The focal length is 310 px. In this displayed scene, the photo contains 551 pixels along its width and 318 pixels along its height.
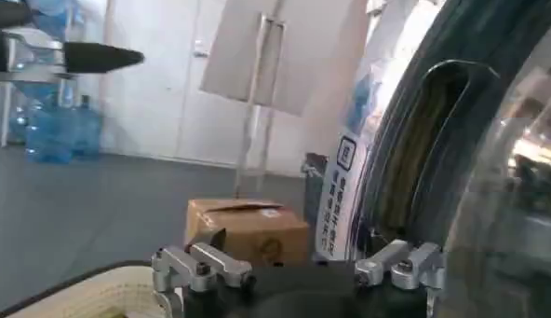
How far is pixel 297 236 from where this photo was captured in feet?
3.677

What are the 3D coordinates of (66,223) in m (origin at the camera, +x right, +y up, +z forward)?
(-0.932, -0.286, 1.378)

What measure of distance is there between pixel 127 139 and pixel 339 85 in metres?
2.304

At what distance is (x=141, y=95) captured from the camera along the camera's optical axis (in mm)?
3128

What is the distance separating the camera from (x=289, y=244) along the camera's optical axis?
1.108m

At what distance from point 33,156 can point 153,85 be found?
4.142ft

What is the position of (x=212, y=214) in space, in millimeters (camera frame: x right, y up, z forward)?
(-217, -193, 1071)

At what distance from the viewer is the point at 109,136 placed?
10.070 feet

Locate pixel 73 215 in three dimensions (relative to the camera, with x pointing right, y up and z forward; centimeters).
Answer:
(-96.3, -27.0, 147.0)

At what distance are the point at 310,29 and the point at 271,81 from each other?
32.4 centimetres

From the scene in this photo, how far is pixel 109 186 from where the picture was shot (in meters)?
2.009

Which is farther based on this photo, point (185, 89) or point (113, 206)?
point (185, 89)

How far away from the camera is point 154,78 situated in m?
3.155

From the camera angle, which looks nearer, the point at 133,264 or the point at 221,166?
the point at 133,264

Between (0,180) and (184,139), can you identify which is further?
(184,139)

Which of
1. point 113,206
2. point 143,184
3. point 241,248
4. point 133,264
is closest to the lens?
point 133,264

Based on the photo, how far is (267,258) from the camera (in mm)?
1062

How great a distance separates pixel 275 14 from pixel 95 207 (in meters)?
1.324

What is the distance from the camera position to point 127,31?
300.5 cm

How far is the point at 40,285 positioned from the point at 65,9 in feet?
8.174

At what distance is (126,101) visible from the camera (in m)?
3.084

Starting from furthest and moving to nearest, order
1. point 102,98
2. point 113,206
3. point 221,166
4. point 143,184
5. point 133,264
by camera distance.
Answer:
point 221,166
point 102,98
point 143,184
point 113,206
point 133,264

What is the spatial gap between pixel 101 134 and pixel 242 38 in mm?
2265
